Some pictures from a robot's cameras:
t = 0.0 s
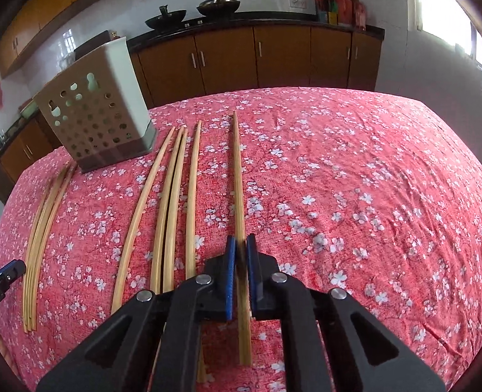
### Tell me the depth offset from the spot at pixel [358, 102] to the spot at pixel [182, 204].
-11.1 cm

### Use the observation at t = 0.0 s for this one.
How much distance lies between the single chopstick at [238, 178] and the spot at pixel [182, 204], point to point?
5.3 cm

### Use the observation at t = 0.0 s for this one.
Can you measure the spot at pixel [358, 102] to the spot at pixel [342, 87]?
139.3 cm

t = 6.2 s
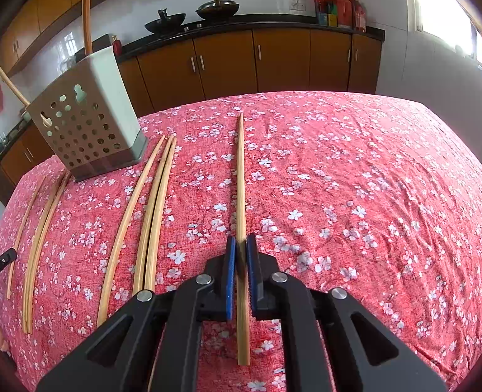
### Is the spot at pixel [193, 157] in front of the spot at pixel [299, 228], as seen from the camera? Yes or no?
no

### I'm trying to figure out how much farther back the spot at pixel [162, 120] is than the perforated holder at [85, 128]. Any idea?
11.7 cm

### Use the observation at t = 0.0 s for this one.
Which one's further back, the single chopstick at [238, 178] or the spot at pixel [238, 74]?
the spot at pixel [238, 74]

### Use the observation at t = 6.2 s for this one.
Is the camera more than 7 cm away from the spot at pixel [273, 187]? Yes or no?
yes

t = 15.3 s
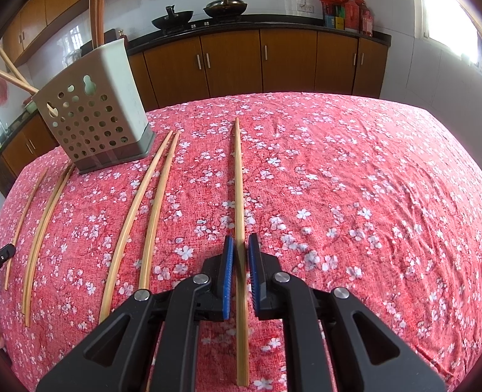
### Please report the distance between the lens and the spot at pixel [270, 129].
22.0 cm

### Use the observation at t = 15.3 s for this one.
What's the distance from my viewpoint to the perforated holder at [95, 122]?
15.7 cm

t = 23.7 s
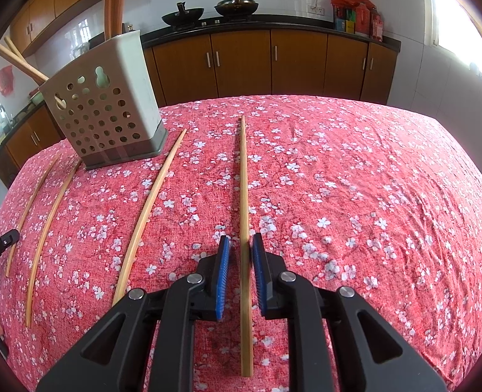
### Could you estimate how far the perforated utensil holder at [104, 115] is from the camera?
15.2 cm

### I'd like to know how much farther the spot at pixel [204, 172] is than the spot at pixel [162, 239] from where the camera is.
4.3 cm

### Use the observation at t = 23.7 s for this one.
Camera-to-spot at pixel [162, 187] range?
17.1 cm

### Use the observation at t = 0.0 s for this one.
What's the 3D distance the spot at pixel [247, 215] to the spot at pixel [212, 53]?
124.3 cm

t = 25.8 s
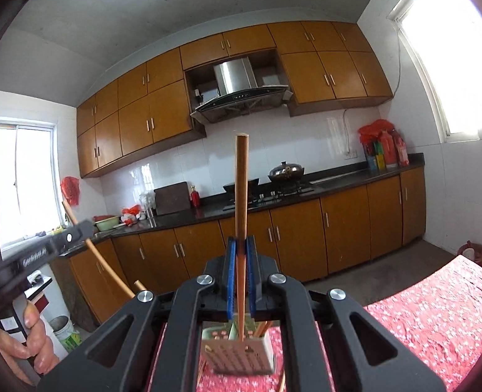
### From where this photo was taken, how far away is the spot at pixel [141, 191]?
205.0 cm

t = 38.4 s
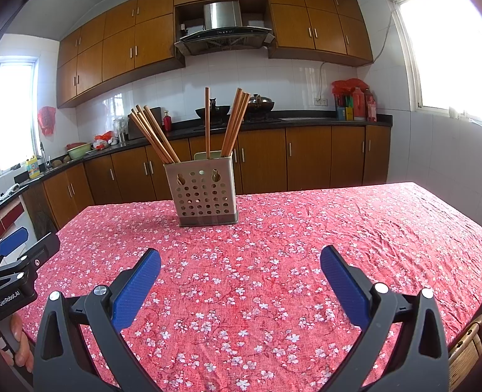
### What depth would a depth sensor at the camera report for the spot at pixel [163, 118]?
179.6 cm

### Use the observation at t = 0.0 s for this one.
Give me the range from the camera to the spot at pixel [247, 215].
14.5 cm

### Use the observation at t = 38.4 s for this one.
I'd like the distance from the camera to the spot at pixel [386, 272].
21.2 cm

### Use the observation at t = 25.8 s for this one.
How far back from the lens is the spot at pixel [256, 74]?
176.1 cm

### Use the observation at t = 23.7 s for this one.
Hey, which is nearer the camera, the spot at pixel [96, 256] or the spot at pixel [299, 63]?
the spot at pixel [96, 256]

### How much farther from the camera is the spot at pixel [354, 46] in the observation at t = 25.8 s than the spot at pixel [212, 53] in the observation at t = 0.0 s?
29.2 cm

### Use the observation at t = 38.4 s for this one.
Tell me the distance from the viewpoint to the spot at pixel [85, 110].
167.2 cm

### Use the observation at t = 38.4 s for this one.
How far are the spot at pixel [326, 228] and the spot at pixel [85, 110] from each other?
278.7 cm

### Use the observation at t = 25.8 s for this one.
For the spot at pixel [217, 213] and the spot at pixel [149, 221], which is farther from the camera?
the spot at pixel [149, 221]

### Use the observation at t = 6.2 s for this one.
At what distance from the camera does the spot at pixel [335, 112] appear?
24.4 cm

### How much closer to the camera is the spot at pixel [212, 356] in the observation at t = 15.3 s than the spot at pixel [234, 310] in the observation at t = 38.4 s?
12.4 cm

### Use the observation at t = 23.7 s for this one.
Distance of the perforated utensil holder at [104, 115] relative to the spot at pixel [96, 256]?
14.0 cm

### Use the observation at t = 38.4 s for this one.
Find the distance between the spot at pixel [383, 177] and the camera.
159.8 cm

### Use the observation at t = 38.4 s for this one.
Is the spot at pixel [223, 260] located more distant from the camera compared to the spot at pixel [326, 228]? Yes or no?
no

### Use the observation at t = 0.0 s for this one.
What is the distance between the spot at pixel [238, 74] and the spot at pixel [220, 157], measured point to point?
120.7 cm

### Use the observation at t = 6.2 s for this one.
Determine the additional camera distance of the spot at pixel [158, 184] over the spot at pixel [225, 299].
10.8 cm

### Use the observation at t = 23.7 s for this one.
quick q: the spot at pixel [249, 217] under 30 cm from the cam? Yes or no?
yes

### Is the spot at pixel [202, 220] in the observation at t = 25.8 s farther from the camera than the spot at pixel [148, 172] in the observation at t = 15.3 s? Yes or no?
yes

